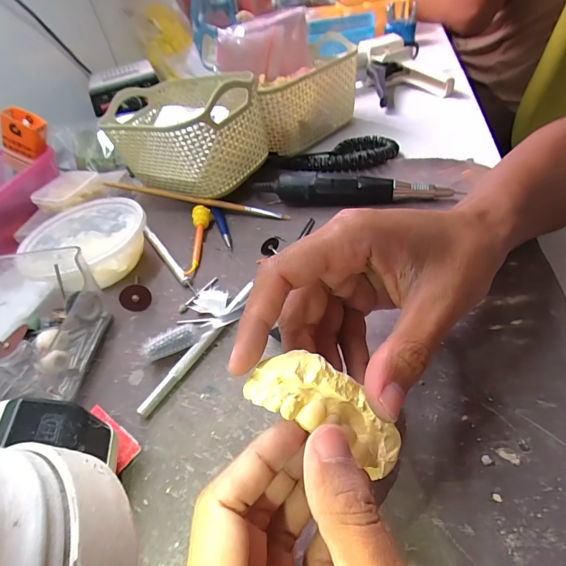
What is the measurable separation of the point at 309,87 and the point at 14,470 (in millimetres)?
422

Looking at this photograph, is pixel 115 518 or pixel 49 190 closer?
pixel 115 518

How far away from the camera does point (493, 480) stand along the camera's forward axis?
17.0cm

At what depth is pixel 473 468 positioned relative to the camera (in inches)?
6.86

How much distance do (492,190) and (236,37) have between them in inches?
13.45

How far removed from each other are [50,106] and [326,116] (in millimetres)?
462

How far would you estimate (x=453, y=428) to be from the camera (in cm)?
18.9

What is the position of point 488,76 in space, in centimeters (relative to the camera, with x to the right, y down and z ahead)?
(52.4, -52.7, 93.8)

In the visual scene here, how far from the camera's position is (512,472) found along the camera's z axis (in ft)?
0.559

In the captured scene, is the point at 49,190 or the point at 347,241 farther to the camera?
the point at 49,190

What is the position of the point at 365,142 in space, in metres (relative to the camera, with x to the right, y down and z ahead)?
(0.095, -0.162, 0.423)

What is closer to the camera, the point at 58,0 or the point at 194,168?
the point at 194,168

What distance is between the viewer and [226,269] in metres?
0.313

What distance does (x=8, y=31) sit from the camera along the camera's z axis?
50.6 cm

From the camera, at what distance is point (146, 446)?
0.208 meters

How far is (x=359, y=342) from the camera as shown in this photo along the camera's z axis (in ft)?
0.633

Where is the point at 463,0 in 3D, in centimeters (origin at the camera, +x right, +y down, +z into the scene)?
(34.7, -54.2, 70.5)

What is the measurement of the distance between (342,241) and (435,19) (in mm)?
822

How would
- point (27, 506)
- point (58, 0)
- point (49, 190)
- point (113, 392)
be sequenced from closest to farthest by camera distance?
point (27, 506) < point (113, 392) < point (49, 190) < point (58, 0)

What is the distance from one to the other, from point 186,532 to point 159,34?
858mm

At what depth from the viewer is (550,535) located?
15.2cm

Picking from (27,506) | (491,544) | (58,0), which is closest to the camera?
(27,506)

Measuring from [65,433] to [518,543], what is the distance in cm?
19.8
